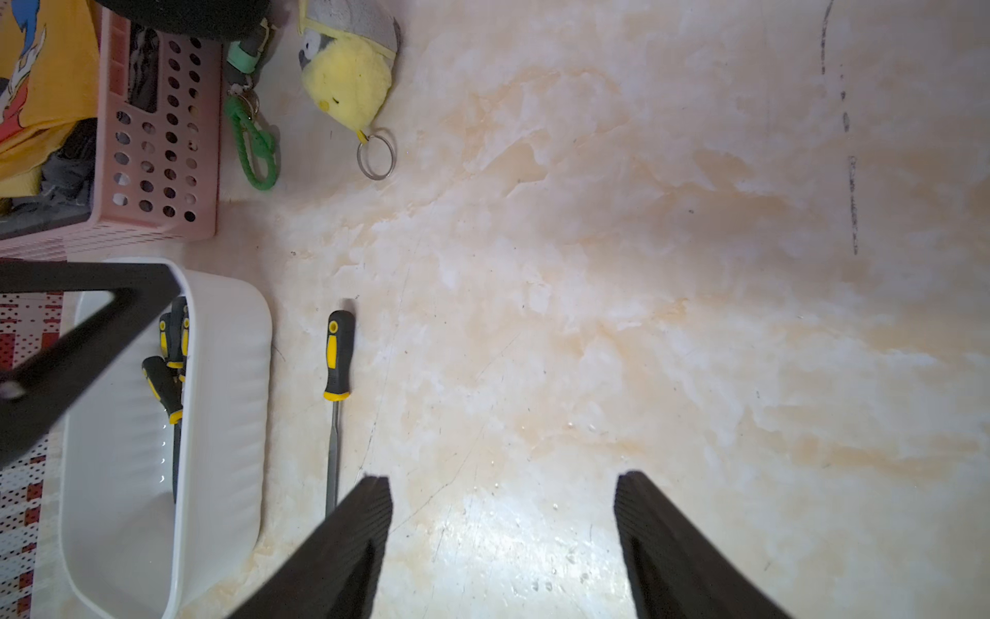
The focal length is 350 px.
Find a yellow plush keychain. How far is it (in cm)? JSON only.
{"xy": [348, 31], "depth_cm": 21.5}
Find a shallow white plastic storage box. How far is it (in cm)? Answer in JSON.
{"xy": [149, 551], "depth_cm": 29.7}
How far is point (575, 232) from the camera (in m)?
0.206
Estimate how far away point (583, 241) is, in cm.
20.3
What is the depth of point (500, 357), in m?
0.219
